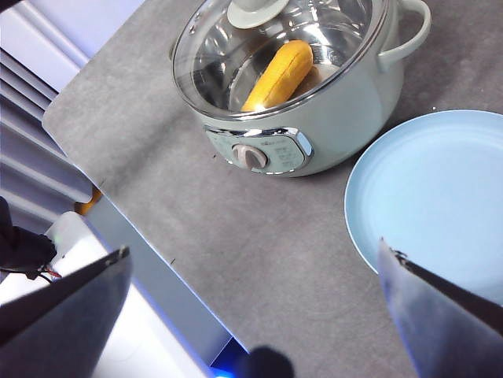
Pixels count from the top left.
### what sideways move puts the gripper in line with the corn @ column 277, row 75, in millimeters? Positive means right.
24

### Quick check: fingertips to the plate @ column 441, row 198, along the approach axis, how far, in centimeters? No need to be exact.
21

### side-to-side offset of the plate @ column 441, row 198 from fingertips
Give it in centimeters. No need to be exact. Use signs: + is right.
18

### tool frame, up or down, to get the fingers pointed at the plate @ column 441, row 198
down

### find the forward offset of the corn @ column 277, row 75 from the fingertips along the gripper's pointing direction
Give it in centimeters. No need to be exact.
31

